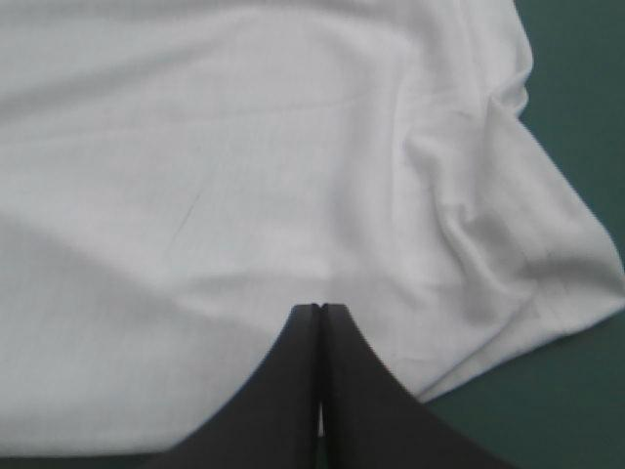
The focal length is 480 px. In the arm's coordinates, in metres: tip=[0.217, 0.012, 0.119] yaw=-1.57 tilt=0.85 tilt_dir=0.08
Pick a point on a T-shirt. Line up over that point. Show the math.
T-shirt: pixel (218, 165)
Spot straight below the gripper: (324, 367)
Error right in the picture ≈ -0.042 m
Error up in the picture ≈ 0.076 m
Picture right, in the arm's axes = (cos(yaw), sin(yaw)) = (cos(-1.57), sin(-1.57)) = (0.001, -1.000)
Picture up, in the arm's axes = (-sin(yaw), cos(yaw)) = (1.000, 0.001)
Move = error right · picture right + error up · picture up = -0.042 · (0.001, -1.000) + 0.076 · (1.000, 0.001) = (0.076, 0.042) m
New position = tip + move = (0.217, 0.012) + (0.076, 0.042) = (0.293, 0.054) m
Length of the move = √(0.076² + 0.042²) = 0.087 m
Lined up to begin with (within 0.02 m)? 0.087 ≥ 0.02, so no
